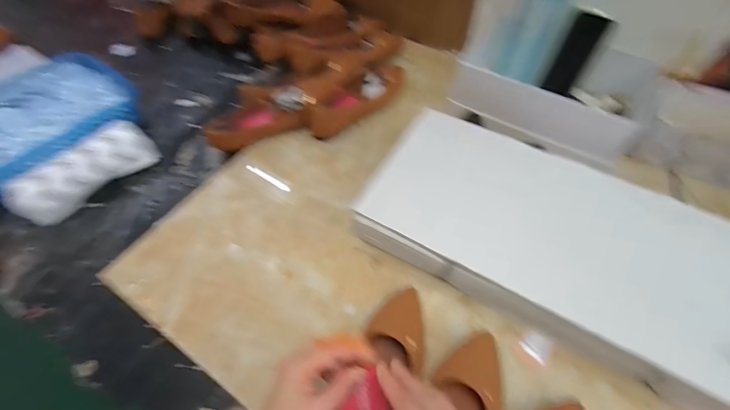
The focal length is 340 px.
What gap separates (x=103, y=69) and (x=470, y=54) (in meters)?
0.769

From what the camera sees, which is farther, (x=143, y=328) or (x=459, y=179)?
(x=459, y=179)

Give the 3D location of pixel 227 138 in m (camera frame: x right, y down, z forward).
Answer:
(-0.265, -0.128, 0.644)

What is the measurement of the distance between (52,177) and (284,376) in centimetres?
50.3

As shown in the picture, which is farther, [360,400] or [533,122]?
[533,122]

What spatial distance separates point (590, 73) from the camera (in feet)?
2.108

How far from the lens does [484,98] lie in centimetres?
62.0

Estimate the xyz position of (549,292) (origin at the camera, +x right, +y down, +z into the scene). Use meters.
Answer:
(0.274, 0.129, 0.497)

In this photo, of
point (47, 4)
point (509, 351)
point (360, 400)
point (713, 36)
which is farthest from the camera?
point (47, 4)

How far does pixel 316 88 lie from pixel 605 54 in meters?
0.551

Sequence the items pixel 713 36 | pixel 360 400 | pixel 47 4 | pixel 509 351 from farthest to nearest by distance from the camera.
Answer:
pixel 47 4
pixel 713 36
pixel 509 351
pixel 360 400

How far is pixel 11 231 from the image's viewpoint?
0.565 m

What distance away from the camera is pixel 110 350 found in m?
0.465

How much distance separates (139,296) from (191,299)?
0.232 feet

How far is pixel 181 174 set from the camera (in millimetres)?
613

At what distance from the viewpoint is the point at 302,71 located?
0.733 meters

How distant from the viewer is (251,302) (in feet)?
1.558

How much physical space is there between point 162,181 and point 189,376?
0.336 m

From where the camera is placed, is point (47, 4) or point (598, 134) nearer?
point (598, 134)

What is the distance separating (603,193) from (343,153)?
418 millimetres

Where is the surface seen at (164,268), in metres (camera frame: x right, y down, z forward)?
(-0.295, 0.093, 0.492)

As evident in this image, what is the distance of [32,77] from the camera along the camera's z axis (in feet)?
2.237

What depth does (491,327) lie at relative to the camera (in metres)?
0.458
